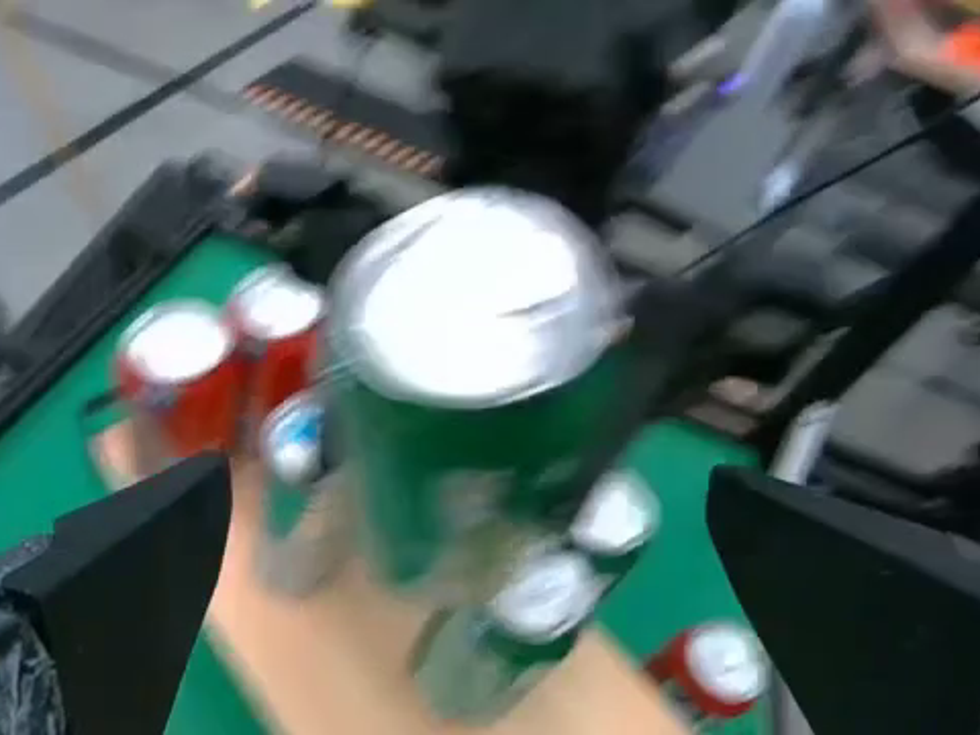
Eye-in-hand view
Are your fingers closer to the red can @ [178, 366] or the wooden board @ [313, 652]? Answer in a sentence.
Looking at the red can @ [178, 366] and the wooden board @ [313, 652], the one closer to the robot's fingers is the red can.

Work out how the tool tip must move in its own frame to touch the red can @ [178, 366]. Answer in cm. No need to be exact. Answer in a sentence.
The fingertips will meet the red can @ [178, 366] after a gripper-frame move of 13 centimetres left, 6 centimetres down and 23 centimetres forward.

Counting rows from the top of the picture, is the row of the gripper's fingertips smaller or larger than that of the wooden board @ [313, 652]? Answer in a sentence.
The row number is smaller for the gripper's fingertips.

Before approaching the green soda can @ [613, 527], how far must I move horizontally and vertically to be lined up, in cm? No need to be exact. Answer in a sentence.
To point right at the green soda can @ [613, 527], I need to shift 10 centimetres right and 13 centimetres down.

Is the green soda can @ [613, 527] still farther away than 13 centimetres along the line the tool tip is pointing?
yes

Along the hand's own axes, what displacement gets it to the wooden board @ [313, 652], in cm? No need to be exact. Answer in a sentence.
In the tool frame, the offset from the fingertips to the wooden board @ [313, 652] is 6 centimetres left, 23 centimetres down and 21 centimetres forward.

